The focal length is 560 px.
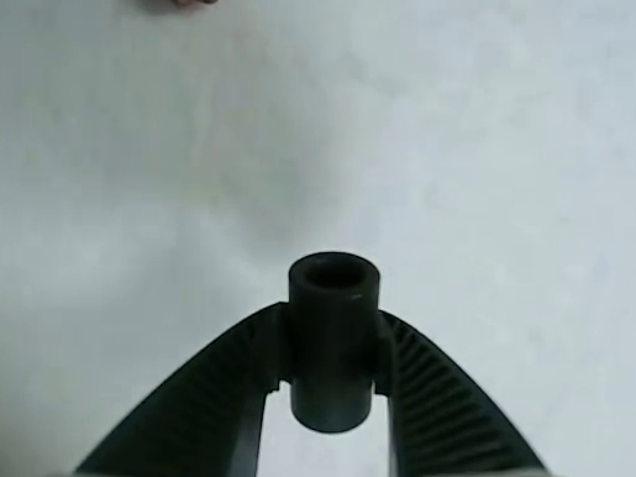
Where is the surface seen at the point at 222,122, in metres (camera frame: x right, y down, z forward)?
(-0.025, -0.031, 0.150)

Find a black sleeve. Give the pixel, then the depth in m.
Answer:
[335, 365], 0.118 m

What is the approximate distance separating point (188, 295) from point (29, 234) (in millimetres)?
43

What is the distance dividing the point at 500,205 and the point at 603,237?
35 mm

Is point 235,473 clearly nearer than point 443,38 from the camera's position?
Yes

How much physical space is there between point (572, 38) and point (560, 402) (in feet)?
0.360

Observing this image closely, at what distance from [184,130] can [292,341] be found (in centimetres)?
6.5

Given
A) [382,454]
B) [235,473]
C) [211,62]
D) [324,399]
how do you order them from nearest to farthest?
[235,473] → [324,399] → [211,62] → [382,454]

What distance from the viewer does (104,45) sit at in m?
0.145

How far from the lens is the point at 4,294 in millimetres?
153

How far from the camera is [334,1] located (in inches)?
5.79

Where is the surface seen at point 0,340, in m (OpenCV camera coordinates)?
(-0.085, 0.027, 0.155)

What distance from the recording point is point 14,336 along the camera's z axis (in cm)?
15.5

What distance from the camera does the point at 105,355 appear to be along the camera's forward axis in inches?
6.22

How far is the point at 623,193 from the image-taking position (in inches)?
6.41

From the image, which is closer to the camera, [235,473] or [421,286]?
[235,473]

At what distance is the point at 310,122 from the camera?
15.2 centimetres

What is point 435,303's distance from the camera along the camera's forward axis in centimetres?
16.4
